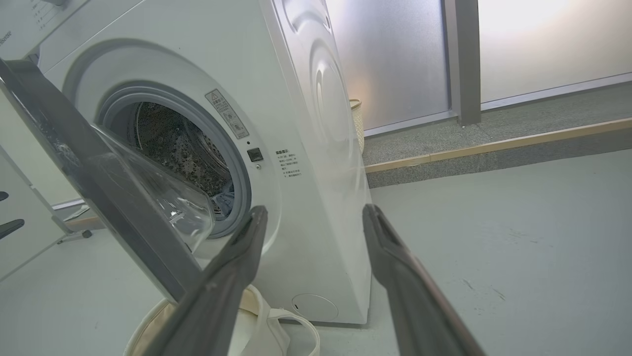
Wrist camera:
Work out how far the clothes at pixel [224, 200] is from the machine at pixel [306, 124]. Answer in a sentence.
The Euclidean distance from the clothes at pixel [224, 200] to the machine at pixel [306, 124] measures 12.6 inches.
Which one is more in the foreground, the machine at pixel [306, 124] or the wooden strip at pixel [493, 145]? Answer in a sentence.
Weighing the machine at pixel [306, 124] against the wooden strip at pixel [493, 145] for camera distance, the nearer is the machine.
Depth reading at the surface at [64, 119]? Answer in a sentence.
The surface at [64, 119] sits 8.4 inches from the camera.
